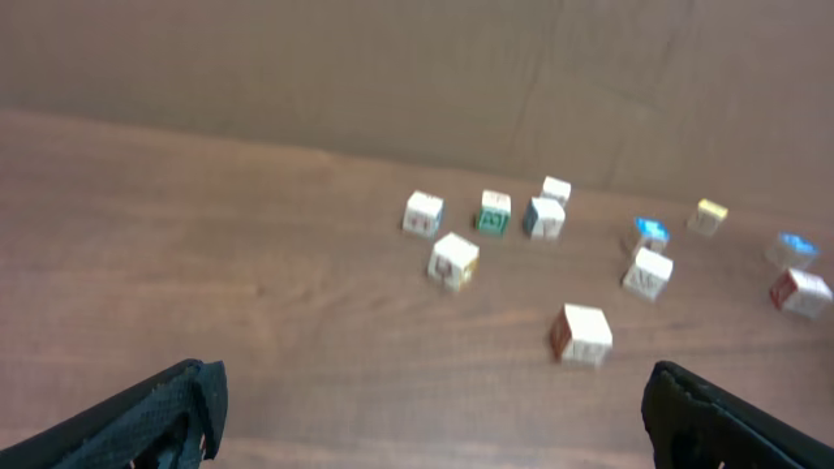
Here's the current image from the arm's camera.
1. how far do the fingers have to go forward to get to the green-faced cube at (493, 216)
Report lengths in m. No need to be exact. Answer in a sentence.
Projected onto the approach axis, the distance from the fingertips to the green-faced cube at (493, 216) comes to 0.32 m.
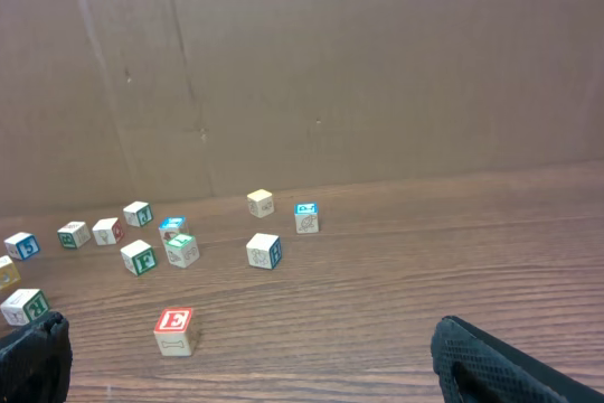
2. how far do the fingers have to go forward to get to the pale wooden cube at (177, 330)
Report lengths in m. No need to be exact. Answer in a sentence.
Projected onto the approach axis, the distance from the fingertips to the pale wooden cube at (177, 330) comes to 0.17 m.
